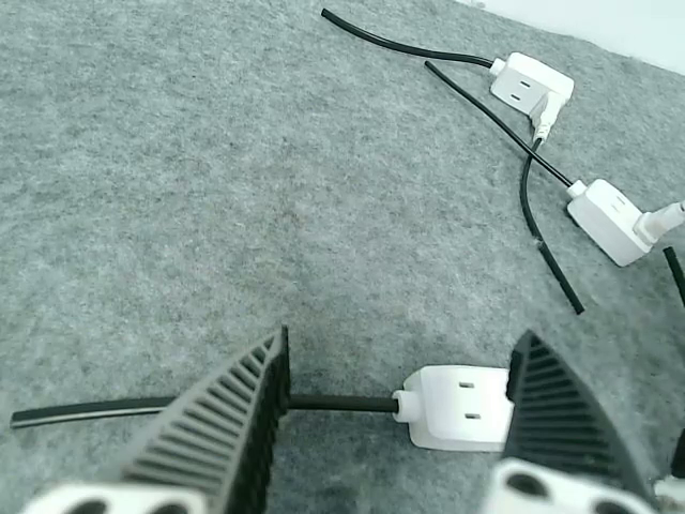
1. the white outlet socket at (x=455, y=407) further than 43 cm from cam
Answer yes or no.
no
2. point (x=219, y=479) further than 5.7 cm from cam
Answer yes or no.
yes
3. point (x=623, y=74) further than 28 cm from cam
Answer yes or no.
yes
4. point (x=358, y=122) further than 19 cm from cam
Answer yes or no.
yes
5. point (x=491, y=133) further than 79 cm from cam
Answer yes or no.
no
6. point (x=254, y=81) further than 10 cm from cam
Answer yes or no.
yes
